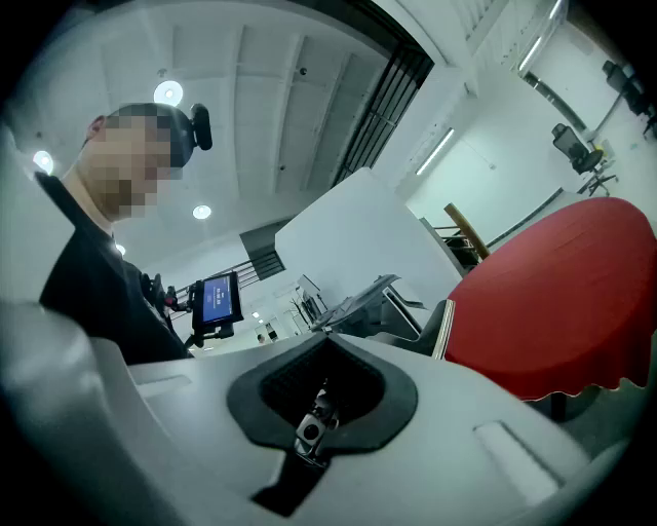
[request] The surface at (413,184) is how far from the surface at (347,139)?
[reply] ~3.62 metres
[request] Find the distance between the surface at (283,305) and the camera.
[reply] ~4.61 metres
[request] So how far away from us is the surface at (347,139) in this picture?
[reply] ~5.13 metres
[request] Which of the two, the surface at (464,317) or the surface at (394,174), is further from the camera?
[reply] the surface at (394,174)
